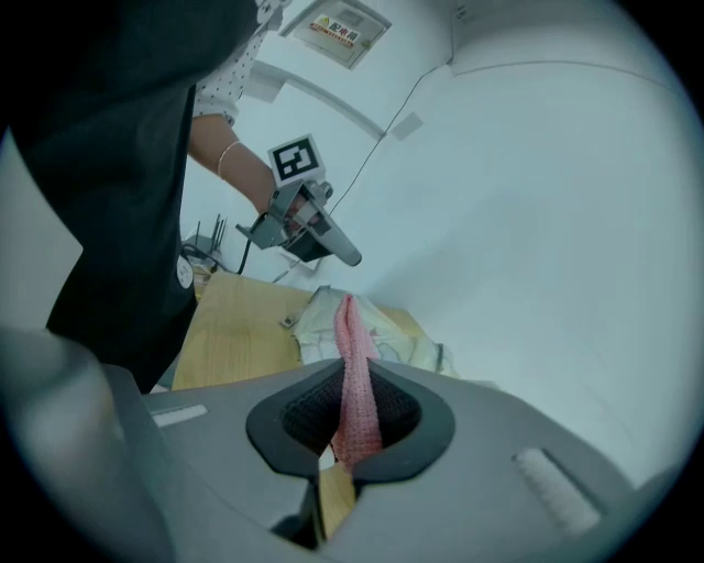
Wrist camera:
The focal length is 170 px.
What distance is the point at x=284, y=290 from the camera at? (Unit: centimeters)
Approx. 36 cm.
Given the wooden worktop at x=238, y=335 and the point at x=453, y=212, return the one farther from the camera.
The point at x=453, y=212.
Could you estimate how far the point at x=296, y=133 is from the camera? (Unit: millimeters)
Approx. 728 mm.
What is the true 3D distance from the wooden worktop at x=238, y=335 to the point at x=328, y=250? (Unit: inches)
Approx. 7 in.
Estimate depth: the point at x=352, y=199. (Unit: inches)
Approx. 42 in.
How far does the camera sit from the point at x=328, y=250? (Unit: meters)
Approx. 0.25 m.
